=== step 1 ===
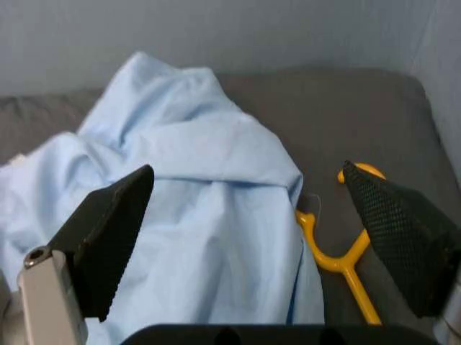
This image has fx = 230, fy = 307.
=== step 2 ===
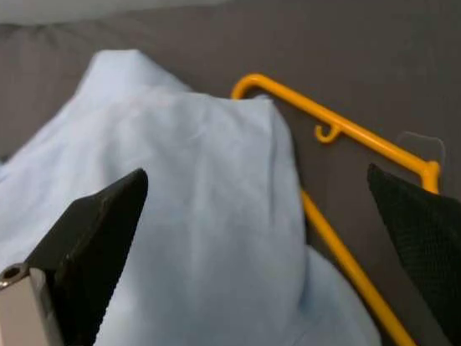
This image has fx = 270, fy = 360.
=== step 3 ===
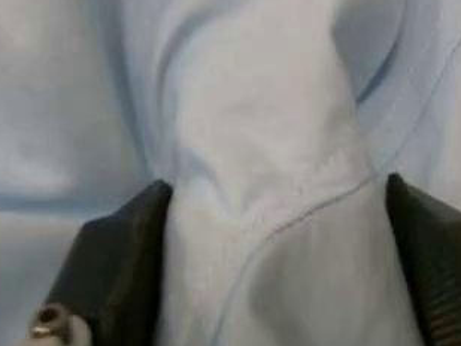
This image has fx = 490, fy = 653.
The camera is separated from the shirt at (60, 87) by 14.9 centimeters.
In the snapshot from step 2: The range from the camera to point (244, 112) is 28.9 centimeters.
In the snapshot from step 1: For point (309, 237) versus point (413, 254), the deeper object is point (309, 237).
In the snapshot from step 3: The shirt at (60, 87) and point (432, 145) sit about 11.7 centimeters from each other.
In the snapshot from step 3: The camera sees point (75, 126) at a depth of 14.9 centimeters.
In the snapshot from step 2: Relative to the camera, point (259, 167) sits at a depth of 25.9 centimeters.
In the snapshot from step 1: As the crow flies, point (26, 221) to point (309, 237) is 34.0 centimeters.
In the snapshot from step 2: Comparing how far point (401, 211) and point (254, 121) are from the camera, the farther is point (254, 121).
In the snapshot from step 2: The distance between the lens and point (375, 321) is 21.3 centimeters.
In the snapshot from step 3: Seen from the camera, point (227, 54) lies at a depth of 14.3 centimeters.
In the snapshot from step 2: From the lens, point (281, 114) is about 30.9 centimeters away.
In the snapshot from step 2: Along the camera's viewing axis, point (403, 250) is 10.1 centimeters out.
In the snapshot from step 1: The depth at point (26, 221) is 28.2 centimeters.
